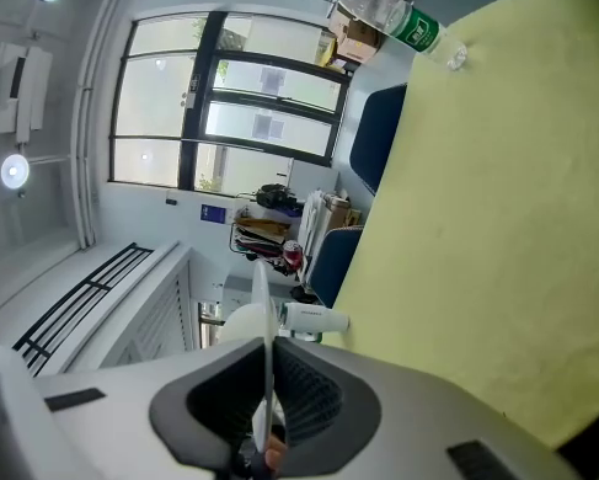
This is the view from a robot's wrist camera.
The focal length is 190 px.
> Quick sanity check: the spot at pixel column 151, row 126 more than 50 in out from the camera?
Yes
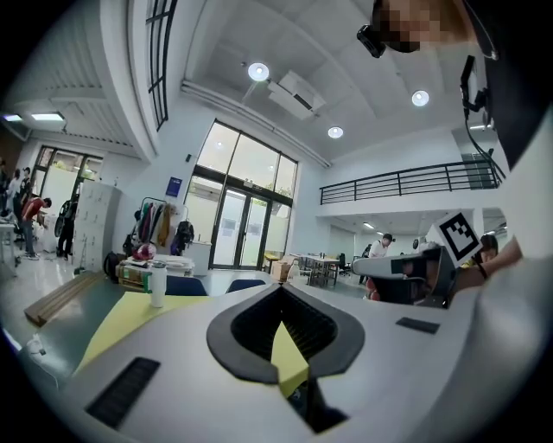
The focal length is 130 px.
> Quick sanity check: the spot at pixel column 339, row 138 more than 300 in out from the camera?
No
